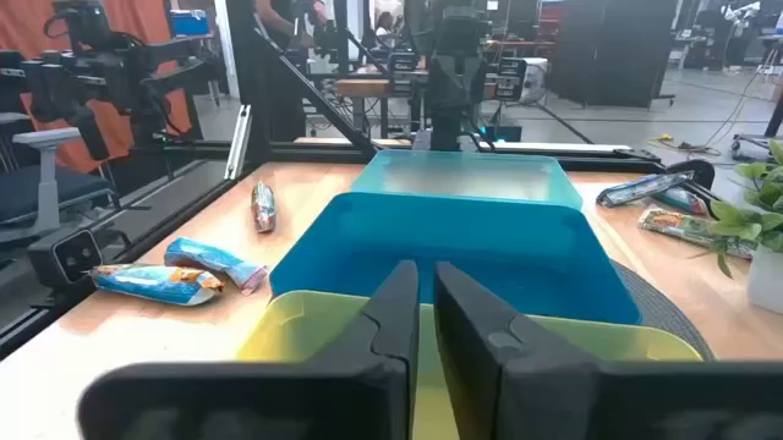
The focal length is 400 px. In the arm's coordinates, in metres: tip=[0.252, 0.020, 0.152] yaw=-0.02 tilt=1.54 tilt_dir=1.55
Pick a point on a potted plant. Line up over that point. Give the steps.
Potted plant: pixel (749, 225)
Where the gripper would land: below the image
Gap right in the image: about 0.283 m
Gap up in the image: about 0.201 m
Image right, in the arm's axes = (cos(yaw), sin(yaw)) = (cos(-0.02), sin(-0.02)) = (1.000, -0.020)
Image up, in the arm's axes = (-sin(yaw), cos(yaw)) = (0.020, 1.000)
Move = gap right * image right + gap up * image up = 0.283 * (1.000, -0.020) + 0.201 * (0.020, 1.000) = (0.287, 0.195) m
Goal = tip + move = (0.252, 0.020) + (0.287, 0.195) = (0.539, 0.215) m
Distance to move = sqrt(0.287^2 + 0.195^2) = 0.347 m
Lined up before the move (within 0.02 m)? 0.347 >= 0.02, so no
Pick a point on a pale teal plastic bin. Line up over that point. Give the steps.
Pale teal plastic bin: pixel (518, 177)
Where the gripper would land: below the image
Gap right in the image: about 0.145 m
Gap up in the image: about 0.378 m
Image right, in the arm's axes = (cos(yaw), sin(yaw)) = (cos(-0.02), sin(-0.02)) = (1.000, -0.020)
Image up, in the arm's axes = (-sin(yaw), cos(yaw)) = (0.020, 1.000)
Move = gap right * image right + gap up * image up = 0.145 * (1.000, -0.020) + 0.378 * (0.020, 1.000) = (0.153, 0.375) m
Goal = tip + move = (0.252, 0.020) + (0.153, 0.375) = (0.405, 0.395) m
Distance to move = sqrt(0.153^2 + 0.375^2) = 0.405 m
Lined up before the move (within 0.02 m)? 0.405 >= 0.02, so no
